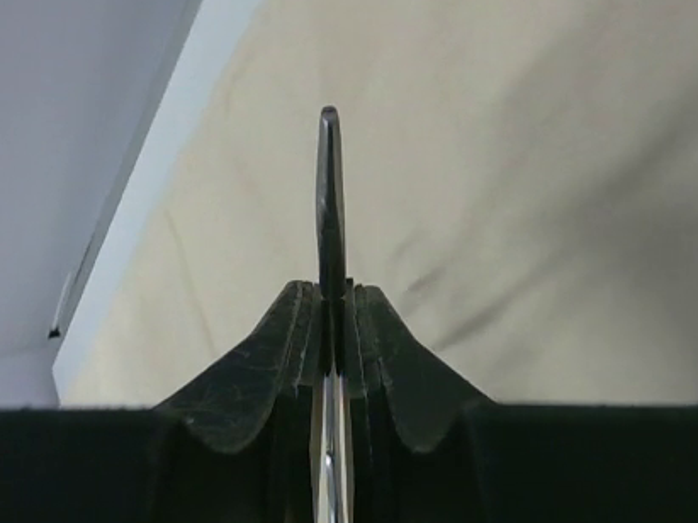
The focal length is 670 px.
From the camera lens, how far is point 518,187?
0.174 meters

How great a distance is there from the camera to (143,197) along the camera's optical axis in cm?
44.2

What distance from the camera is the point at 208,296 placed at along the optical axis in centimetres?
36.5

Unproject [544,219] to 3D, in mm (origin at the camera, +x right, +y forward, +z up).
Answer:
(49, 169, 11)

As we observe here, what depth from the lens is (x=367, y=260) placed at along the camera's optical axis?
0.236 metres

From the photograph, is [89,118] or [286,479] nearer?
[286,479]

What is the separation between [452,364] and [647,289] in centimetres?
7.3

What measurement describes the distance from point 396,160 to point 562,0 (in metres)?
0.076

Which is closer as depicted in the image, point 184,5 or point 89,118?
point 184,5

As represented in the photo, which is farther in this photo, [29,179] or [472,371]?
[29,179]

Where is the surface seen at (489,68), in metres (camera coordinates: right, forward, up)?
(0.037, 0.175, 0.051)

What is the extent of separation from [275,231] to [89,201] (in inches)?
14.58

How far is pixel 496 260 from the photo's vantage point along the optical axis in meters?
0.185

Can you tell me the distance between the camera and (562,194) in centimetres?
16.3

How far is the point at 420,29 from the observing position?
193 mm

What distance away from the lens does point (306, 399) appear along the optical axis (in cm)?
8.7

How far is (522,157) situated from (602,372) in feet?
0.185

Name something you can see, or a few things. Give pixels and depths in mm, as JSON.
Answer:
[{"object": "cloth", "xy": [612, 56], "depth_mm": 145}]
